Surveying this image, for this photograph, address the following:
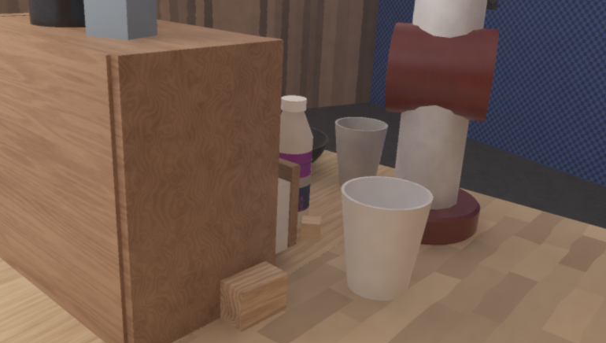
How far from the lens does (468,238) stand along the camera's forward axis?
2.384ft

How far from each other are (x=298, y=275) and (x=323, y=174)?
0.316 meters

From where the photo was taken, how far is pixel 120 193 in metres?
0.431

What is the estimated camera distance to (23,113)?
0.504 meters

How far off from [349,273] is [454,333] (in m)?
0.114

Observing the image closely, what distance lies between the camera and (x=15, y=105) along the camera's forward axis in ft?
1.676

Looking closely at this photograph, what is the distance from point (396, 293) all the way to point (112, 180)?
29.8 cm

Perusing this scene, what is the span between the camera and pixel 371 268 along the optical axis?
0.569m

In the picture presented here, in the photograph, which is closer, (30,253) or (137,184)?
(137,184)

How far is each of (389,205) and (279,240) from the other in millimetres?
120

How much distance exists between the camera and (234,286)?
51.6 cm

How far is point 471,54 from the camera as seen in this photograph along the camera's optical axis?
2.114ft

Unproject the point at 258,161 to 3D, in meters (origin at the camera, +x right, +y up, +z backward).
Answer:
(-0.039, 0.009, -0.524)

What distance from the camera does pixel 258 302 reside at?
1.726 feet

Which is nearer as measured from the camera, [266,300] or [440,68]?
[266,300]

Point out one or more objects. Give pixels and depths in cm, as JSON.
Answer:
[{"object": "cup", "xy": [359, 147], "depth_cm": 82.7}, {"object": "block", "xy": [253, 295], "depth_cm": 51.8}]

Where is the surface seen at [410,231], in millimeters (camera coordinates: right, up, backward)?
(99, -56, -553)
